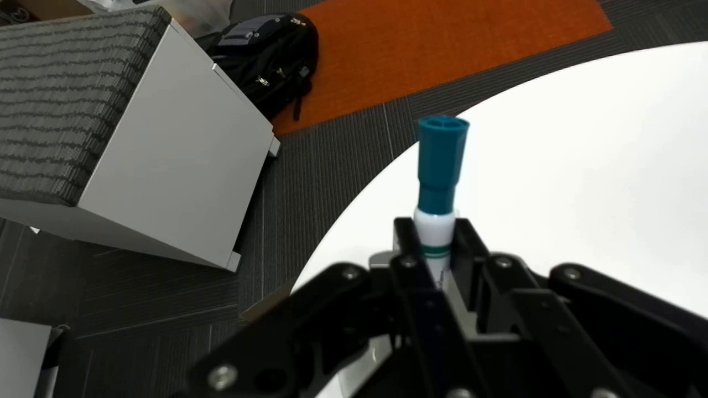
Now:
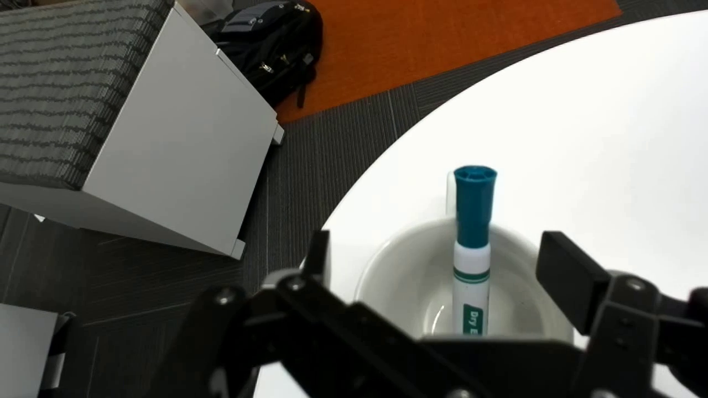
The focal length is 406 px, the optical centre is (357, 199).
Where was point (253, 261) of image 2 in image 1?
[249, 273]
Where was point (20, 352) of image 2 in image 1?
[13, 366]
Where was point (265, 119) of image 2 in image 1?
[261, 132]
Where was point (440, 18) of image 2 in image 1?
[434, 32]
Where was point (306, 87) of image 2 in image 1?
[302, 99]
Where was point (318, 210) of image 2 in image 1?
[313, 222]
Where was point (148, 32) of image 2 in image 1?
[145, 48]
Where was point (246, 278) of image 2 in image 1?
[242, 290]
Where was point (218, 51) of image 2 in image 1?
[214, 65]
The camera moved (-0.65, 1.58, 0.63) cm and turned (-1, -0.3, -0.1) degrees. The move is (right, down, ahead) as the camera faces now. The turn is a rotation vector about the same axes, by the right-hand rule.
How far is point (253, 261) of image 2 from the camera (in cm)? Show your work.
In image 1: (249, 273)
Lens distortion: small
Without the rotation = (249, 273) rotated by (1, 0.3, 0.1) degrees = (251, 265)
Parallax in y = 265 - 261 = 4 px, too small to triangulate
Depth by eye ~ 115.1 cm
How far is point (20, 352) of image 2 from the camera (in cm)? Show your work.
In image 1: (13, 366)
Lens distortion: small
Without the rotation = (13, 366) rotated by (1, 0.3, 0.1) degrees = (19, 356)
Parallax in y = 356 - 352 = 4 px, too small to triangulate
Depth by eye ~ 110.6 cm
